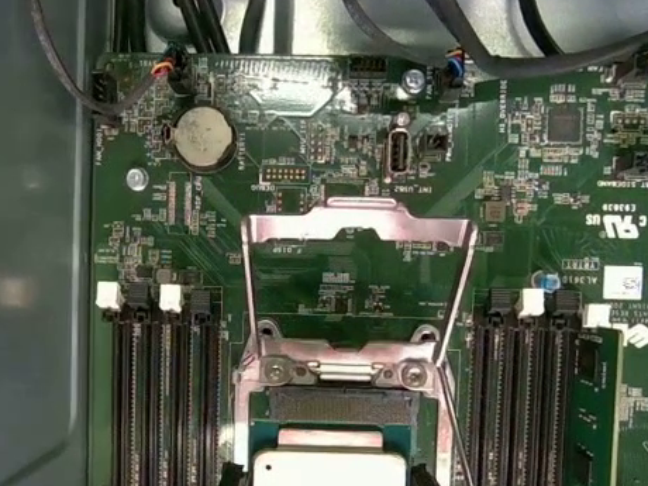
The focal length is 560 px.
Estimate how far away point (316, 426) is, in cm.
15.5
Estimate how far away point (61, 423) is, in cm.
18.5
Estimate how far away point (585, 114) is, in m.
0.190
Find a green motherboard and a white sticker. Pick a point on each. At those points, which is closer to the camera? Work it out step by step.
Green motherboard: at (600, 397), depth: about 16.9 cm
White sticker: at (621, 281), depth: about 19.2 cm
Comparison: 16.9 < 19.2
Closer: green motherboard
